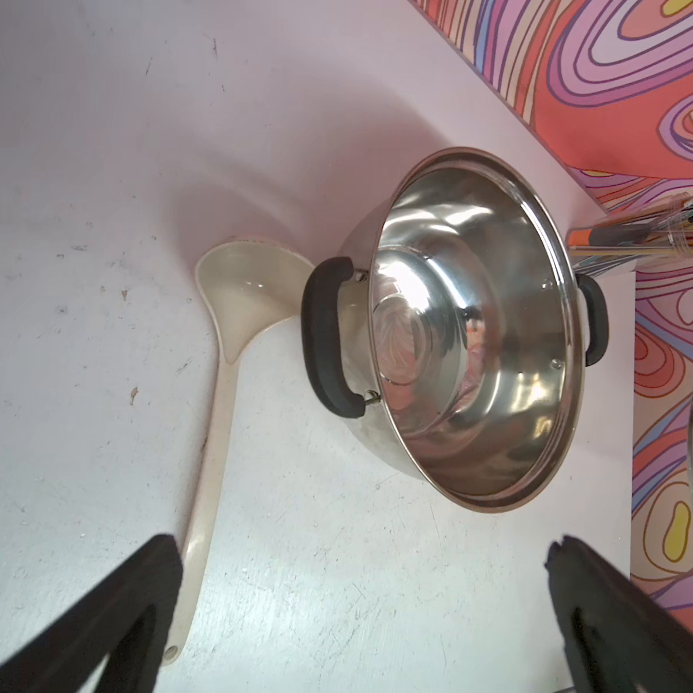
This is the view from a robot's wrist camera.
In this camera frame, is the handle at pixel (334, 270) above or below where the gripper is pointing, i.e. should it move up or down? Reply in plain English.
To point right at the handle at pixel (334, 270), the image-frame shift for the gripper is up.

